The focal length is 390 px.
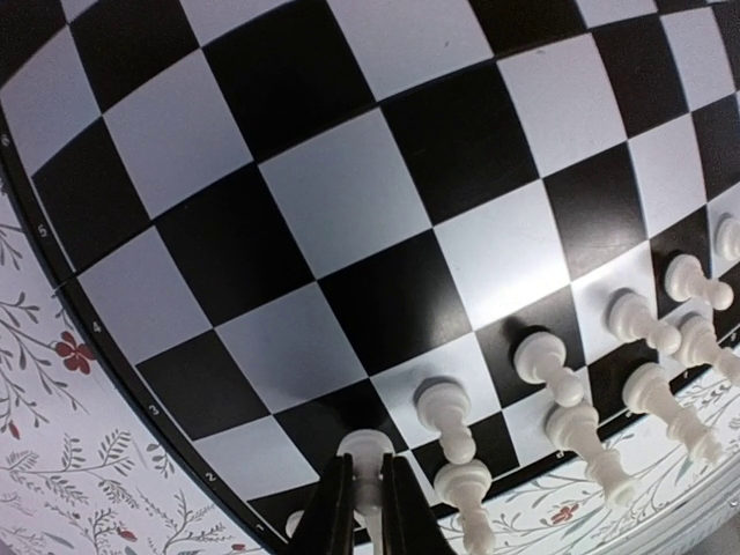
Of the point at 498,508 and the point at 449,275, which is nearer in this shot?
the point at 449,275

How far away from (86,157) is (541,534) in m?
0.26

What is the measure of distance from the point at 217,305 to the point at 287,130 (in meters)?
0.05

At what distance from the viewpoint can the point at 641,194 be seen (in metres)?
0.10

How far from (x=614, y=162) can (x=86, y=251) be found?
15.0 centimetres

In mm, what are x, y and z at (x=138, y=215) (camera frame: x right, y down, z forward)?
(-59, -15, 90)

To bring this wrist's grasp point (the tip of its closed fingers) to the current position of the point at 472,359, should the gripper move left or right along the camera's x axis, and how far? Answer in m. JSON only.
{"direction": "right", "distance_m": 0.029}

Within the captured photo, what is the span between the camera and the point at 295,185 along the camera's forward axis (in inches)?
3.55

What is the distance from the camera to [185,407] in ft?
0.35

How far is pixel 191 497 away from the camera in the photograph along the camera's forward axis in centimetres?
14.2

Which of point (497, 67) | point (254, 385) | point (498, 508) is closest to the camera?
point (497, 67)

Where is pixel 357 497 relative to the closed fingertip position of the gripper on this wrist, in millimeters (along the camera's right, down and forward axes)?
(-3, 3, -8)

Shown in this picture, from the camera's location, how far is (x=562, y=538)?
171mm

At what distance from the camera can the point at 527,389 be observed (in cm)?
11.2

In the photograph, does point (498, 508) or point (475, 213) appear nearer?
point (475, 213)

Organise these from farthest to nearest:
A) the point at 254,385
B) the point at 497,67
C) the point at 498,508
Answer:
the point at 498,508 > the point at 254,385 > the point at 497,67

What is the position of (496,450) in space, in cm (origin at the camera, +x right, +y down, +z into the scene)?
(4.4, 6.0, 11.9)

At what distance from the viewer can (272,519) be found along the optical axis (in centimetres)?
12.5

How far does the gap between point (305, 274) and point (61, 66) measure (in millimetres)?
91

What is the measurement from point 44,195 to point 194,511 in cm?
14.4

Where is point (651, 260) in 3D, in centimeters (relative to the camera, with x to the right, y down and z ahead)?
(8.9, -0.4, 10.2)

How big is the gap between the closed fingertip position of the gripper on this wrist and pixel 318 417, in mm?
24

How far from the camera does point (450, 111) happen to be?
87 millimetres

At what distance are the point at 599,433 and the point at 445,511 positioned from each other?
6.5 cm

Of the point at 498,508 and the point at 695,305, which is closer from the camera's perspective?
the point at 695,305

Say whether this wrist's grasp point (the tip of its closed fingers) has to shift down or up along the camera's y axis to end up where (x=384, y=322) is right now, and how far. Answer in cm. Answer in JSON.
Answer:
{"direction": "up", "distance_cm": 3.9}

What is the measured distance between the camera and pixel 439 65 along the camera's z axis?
3.28 inches
